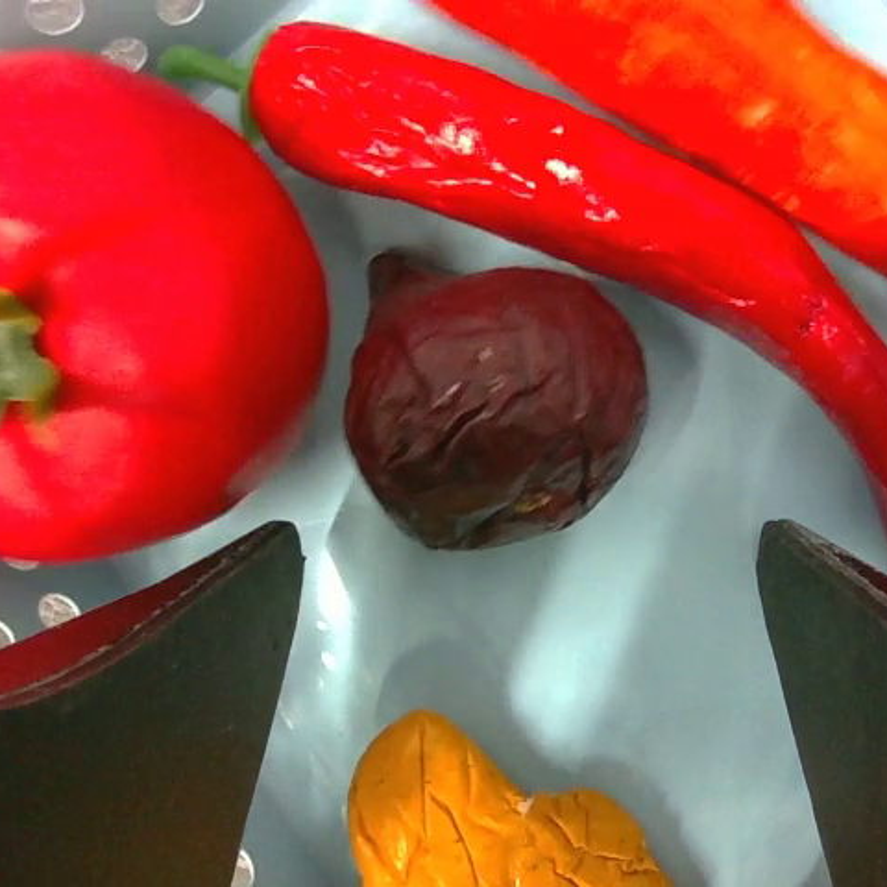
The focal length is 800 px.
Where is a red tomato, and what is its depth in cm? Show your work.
Position in the image: (98, 213)
Edges: (43, 52), (43, 560)
Apparent span = 560 - 52 = 508 px
Real span ≈ 7.2 cm
Depth = focal length * real span / apparent span = 800 * 7.2 / 508 = 11.3 cm
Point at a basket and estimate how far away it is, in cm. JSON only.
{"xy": [577, 638], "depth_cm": 15.9}
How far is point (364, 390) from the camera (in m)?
0.123
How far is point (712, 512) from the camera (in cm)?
15.4
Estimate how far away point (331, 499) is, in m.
0.165
